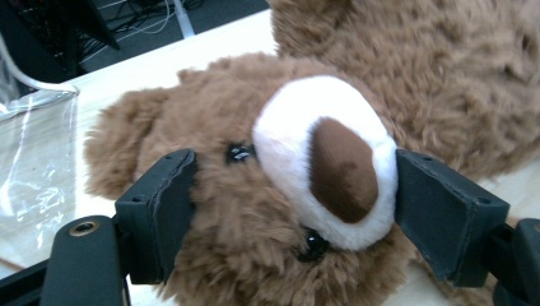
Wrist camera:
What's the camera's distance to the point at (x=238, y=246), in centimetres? About 8.7 cm.
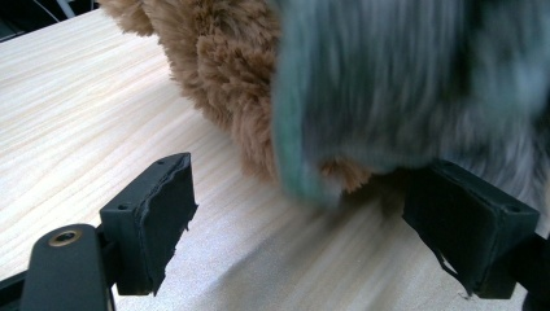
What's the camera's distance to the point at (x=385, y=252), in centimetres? About 11.6 cm.
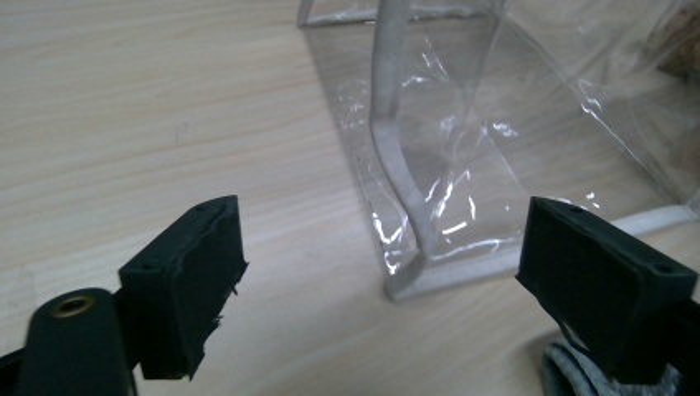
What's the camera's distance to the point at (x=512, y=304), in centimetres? About 17.9 cm.
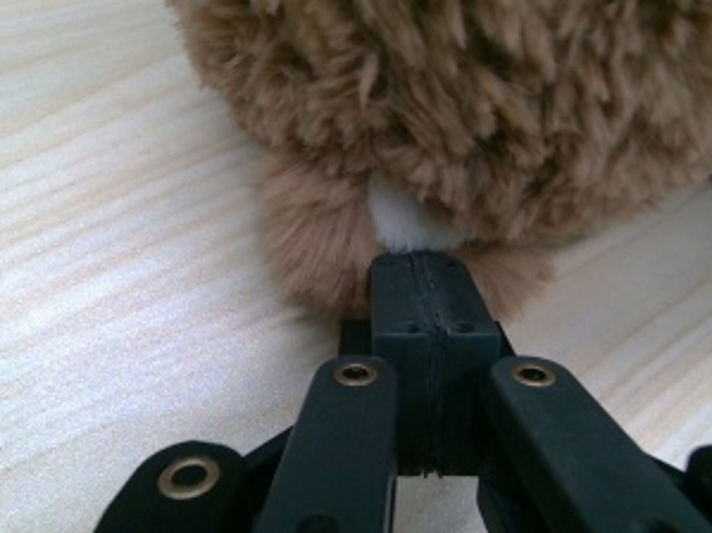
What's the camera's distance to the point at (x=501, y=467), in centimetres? About 6.7 cm.
